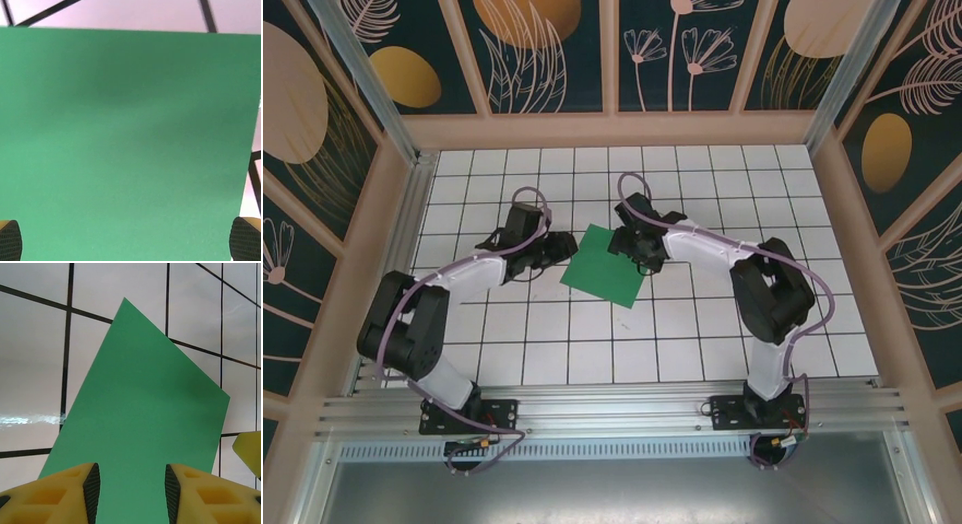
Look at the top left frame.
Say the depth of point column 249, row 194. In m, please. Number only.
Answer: 0.128
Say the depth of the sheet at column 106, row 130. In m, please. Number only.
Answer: 0.143
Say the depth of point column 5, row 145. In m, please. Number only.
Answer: 0.163
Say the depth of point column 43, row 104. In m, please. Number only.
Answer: 0.152
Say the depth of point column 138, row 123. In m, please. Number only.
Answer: 0.138
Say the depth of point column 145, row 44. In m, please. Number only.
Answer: 0.132
